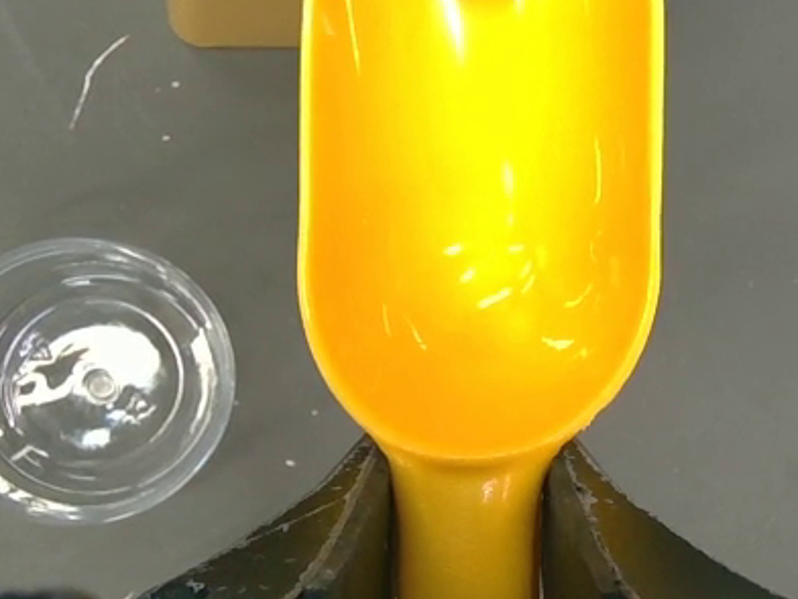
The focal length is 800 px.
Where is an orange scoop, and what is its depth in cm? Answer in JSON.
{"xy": [485, 104], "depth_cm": 14.2}
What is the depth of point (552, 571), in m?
0.118
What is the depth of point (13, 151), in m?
0.277
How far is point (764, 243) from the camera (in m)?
0.391
